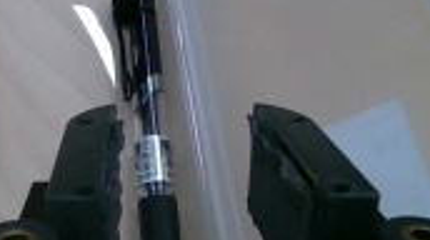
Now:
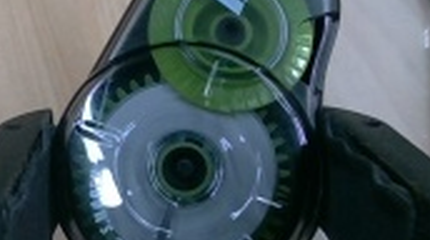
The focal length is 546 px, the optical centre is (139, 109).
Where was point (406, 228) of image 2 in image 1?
on the gripper
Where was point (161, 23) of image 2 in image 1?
out of view
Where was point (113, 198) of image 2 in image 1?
out of view
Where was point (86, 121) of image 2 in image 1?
out of view
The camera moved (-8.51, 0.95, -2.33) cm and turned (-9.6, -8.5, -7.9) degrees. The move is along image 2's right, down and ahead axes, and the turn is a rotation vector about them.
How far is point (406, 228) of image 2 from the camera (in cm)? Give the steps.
Same point in image 1: it moves with the camera, so can't triangulate
Depth by eye: about 7.0 cm
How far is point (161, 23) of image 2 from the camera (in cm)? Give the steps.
Same point in image 1: out of view, so can't triangulate
Depth by eye: about 9.3 cm
